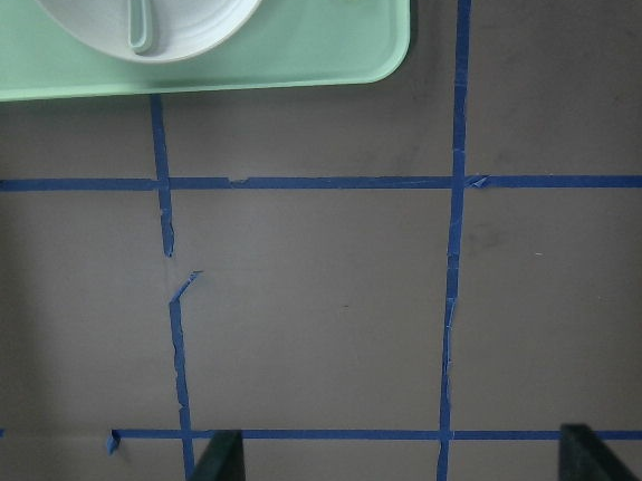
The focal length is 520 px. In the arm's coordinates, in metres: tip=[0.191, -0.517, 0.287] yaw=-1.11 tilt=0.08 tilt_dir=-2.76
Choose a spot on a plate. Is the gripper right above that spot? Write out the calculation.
Plate: pixel (194, 16)
Going straight down, the gripper lands at: (378, 257)
Offset right in the image ≈ -0.135 m
Offset up in the image ≈ 0.192 m
Image right, in the arm's axes = (cos(yaw), sin(yaw)) = (cos(-1.11), sin(-1.11)) = (0.445, -0.896)
Image up, in the arm's axes = (-sin(yaw), cos(yaw)) = (0.896, 0.445)
Move = offset right · image right + offset up · image up = -0.135 · (0.445, -0.896) + 0.192 · (0.896, 0.445) = (0.112, 0.206) m
New position = tip + move = (0.191, -0.517) + (0.112, 0.206) = (0.303, -0.311) m
Distance to move = √(0.112² + 0.206²) = 0.234 m
Lined up (within 0.02 m)? 0.234 ≥ 0.02, so no
